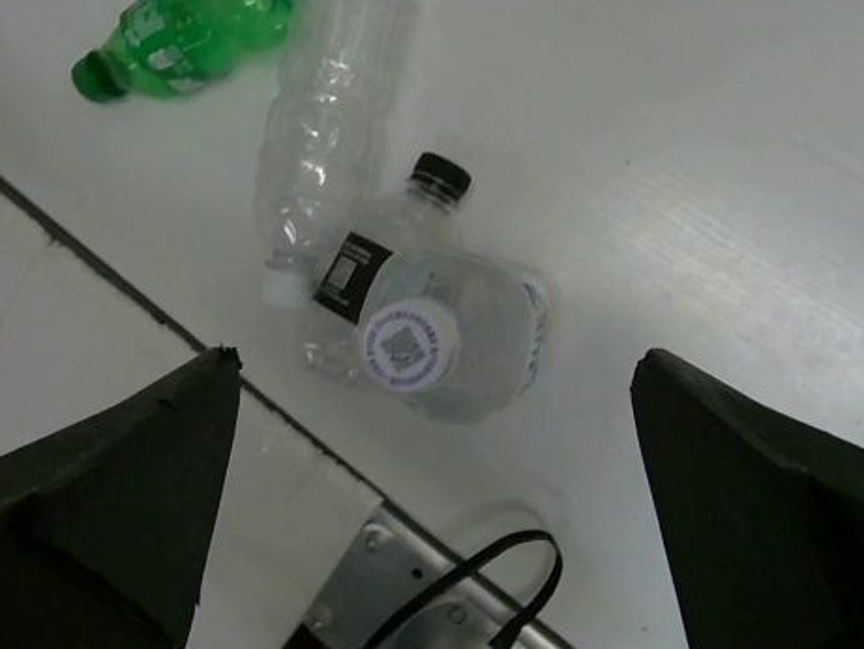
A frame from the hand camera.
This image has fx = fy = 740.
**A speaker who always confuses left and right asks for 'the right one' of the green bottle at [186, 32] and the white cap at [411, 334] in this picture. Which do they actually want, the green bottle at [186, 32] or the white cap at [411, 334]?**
The green bottle

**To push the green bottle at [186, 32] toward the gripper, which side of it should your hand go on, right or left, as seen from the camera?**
Left

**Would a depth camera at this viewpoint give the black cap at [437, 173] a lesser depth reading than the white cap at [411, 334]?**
No

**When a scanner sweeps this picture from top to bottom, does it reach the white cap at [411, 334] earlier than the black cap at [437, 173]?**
No

